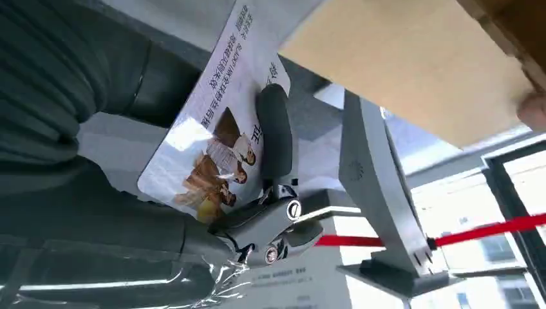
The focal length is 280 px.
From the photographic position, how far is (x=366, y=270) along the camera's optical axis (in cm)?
107.1

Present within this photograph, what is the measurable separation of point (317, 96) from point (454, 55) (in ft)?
4.030

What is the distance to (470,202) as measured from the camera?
293.2cm

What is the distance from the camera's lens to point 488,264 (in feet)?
8.795

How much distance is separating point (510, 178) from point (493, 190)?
0.179 m

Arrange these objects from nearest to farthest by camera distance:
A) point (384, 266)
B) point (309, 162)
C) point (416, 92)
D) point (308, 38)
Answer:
point (308, 38), point (416, 92), point (384, 266), point (309, 162)

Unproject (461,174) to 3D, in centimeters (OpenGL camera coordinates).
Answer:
(197.3, -19.2, -289.8)

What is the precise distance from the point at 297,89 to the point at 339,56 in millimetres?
1234

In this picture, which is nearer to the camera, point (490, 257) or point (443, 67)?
point (443, 67)

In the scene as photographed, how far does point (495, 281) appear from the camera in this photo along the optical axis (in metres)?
2.614

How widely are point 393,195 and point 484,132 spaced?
30.39 inches

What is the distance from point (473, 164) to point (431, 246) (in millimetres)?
2003

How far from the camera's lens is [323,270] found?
293.9 cm

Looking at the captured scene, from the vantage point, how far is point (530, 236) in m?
2.439

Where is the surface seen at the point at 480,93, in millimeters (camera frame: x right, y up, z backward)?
(260, 79, -348)

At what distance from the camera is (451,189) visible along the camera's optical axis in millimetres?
3073

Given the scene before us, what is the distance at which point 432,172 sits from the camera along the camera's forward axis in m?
3.047

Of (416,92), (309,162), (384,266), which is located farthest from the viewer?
(309,162)

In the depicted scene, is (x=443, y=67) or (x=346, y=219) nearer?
(x=443, y=67)

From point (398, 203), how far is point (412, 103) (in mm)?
958

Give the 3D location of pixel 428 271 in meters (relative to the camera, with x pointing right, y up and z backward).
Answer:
(0.578, -0.430, -1.033)

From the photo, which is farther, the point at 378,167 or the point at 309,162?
the point at 309,162

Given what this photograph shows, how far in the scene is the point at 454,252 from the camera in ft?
9.578
